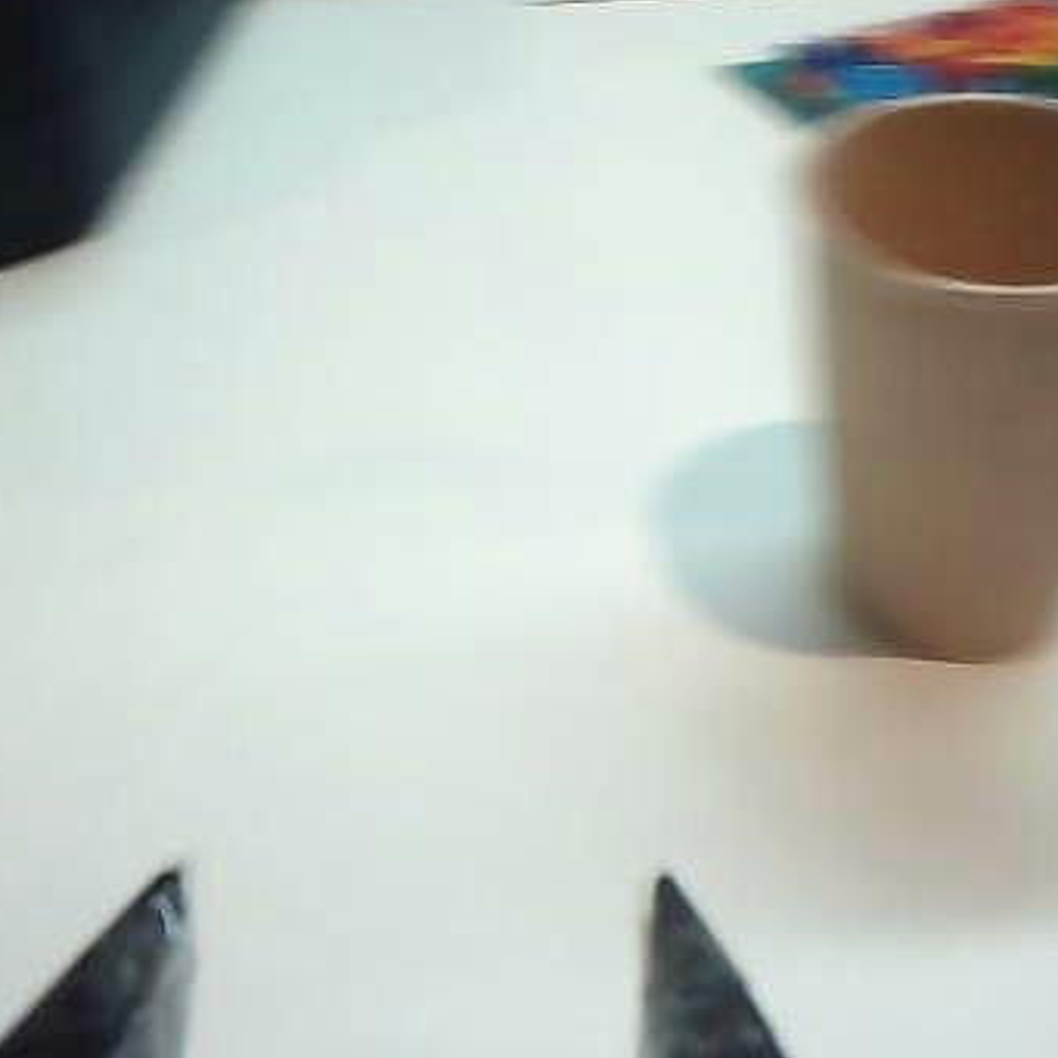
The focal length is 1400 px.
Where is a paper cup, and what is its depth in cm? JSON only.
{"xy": [997, 364], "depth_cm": 23.0}
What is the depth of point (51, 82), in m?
0.396
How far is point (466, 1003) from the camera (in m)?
0.225
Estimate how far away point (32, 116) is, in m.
0.396
